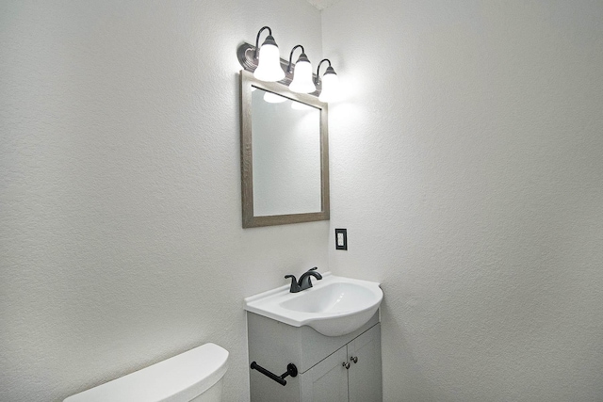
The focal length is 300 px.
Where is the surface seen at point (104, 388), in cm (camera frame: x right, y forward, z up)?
(-63, 97, -60)

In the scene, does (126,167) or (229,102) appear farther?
(229,102)

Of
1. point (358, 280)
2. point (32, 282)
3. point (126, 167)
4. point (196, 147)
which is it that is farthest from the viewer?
point (358, 280)

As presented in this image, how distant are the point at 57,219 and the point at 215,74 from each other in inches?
33.5

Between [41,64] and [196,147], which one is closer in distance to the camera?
[41,64]

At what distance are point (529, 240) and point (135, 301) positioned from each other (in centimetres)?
161

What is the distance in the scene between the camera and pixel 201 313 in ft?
4.24

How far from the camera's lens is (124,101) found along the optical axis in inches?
43.1

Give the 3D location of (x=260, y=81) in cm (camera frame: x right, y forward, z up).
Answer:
(-21, 152, 60)

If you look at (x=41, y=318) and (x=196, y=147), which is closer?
(x=41, y=318)

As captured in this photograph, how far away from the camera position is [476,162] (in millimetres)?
1409

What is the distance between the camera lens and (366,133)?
1.74 m

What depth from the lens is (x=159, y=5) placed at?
120 centimetres

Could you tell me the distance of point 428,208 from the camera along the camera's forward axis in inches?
60.9

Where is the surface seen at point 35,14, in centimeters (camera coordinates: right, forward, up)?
(-81, 92, 57)

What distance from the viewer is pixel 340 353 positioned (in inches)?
55.3

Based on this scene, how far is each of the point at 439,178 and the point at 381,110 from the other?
0.50m

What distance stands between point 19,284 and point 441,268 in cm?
165

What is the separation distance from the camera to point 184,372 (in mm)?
1055

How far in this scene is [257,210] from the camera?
4.99 ft

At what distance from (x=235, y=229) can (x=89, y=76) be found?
0.80 metres

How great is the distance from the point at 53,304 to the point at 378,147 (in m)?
1.55

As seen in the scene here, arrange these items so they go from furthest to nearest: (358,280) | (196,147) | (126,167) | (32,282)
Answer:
(358,280)
(196,147)
(126,167)
(32,282)
